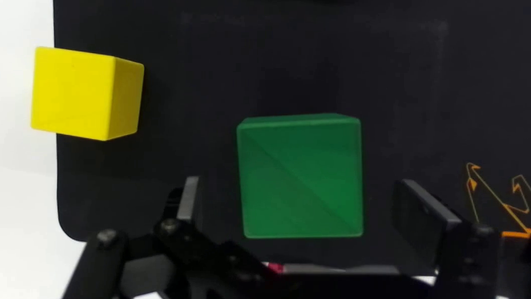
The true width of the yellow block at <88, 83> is 6.5 centimetres.
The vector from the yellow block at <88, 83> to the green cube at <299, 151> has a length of 13.1 centimetres.
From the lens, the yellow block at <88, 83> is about 21.3 centimetres away.
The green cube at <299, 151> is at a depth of 15.4 centimetres.
